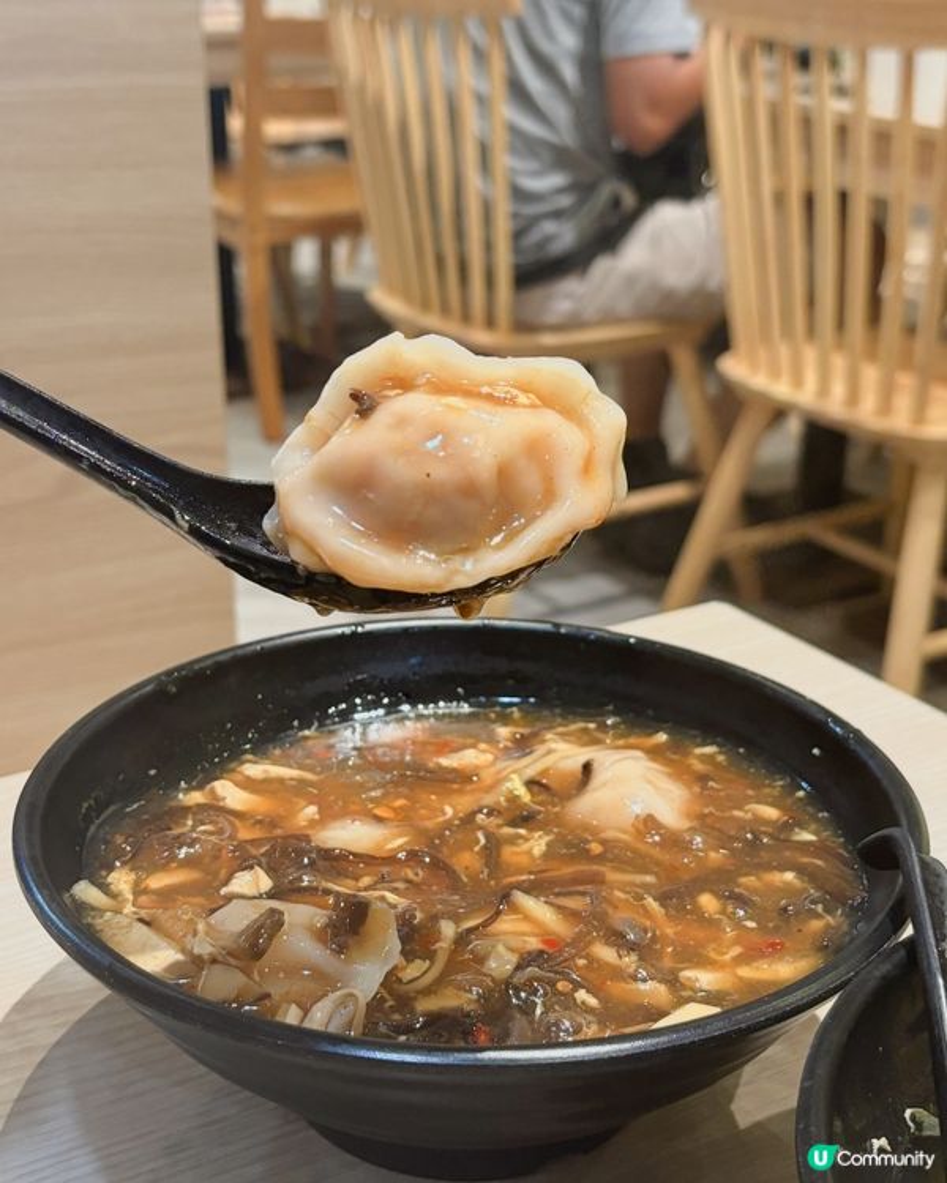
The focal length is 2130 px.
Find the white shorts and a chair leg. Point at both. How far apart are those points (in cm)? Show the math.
White shorts: at (641, 273), depth ≈ 268.0 cm
Chair leg: at (709, 453), depth ≈ 288.1 cm
Offset across the image ≈ 24.0 cm
Depth offset = 288.1 - 268.0 = 20.1 cm
Distance = sqrt(offset across the image^2 + depth offset^2) = sqrt(24.0^2 + 20.1^2) = 31.3 cm
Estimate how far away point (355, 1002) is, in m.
1.258
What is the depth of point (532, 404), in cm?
136.7
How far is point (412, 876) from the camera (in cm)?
139.2
